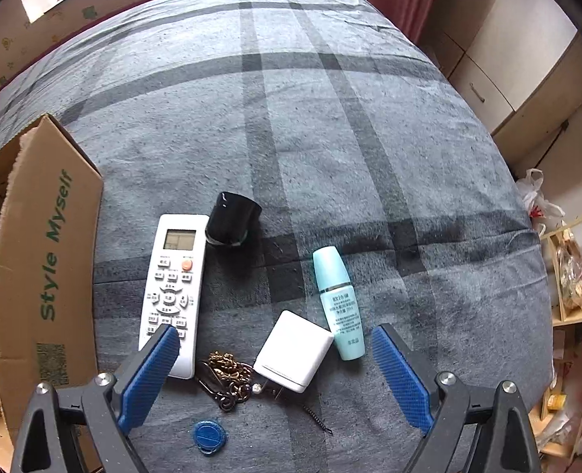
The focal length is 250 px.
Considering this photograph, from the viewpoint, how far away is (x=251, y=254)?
201 millimetres

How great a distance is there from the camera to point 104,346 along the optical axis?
0.521ft

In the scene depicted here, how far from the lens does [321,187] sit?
0.225 m

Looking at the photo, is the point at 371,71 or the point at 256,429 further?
the point at 371,71

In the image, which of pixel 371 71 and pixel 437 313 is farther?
pixel 371 71

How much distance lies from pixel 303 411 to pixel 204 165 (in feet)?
0.777

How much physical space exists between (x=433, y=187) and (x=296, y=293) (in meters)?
0.187

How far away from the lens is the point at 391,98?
0.288m

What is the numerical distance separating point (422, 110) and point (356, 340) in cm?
31.0

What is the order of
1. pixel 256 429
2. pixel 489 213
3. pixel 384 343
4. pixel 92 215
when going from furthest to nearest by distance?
pixel 489 213 → pixel 92 215 → pixel 256 429 → pixel 384 343

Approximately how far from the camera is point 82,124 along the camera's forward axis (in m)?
0.245

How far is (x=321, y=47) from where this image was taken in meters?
0.327

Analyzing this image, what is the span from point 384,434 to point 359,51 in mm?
519

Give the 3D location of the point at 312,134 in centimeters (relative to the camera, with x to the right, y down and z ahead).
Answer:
(2.4, -10.9, 24.9)

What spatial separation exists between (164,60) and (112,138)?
0.589ft

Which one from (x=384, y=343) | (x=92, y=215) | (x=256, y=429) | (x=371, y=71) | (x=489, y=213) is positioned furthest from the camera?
(x=371, y=71)

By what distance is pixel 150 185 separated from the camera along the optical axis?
217mm

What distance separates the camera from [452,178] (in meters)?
0.247

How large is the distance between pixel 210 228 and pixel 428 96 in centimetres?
36.3

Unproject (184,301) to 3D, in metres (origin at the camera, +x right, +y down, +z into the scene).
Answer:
(-0.079, 0.047, 0.170)

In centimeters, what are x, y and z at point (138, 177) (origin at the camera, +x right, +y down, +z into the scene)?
(-15.6, -6.4, 22.0)

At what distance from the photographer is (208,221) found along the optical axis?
18.4cm

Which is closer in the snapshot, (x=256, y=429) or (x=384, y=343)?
(x=384, y=343)
